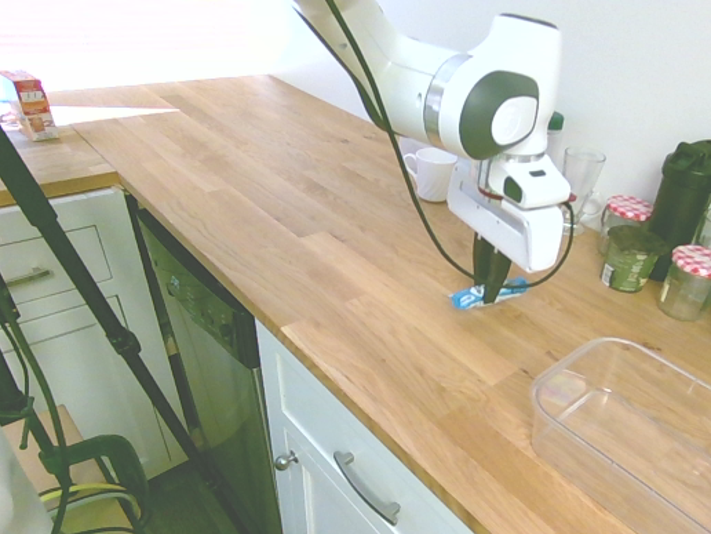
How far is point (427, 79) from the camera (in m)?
0.507
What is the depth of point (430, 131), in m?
0.526
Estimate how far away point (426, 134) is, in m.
0.534
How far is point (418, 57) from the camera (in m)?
0.520
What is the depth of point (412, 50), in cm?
52.8
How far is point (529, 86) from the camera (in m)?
0.512
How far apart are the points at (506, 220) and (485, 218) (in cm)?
4.0
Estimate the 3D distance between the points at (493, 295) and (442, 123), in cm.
27.9
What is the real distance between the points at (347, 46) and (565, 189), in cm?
26.5
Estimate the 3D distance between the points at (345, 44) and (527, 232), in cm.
26.0
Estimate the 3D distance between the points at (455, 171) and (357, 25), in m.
0.253
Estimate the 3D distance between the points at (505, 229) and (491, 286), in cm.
9.5
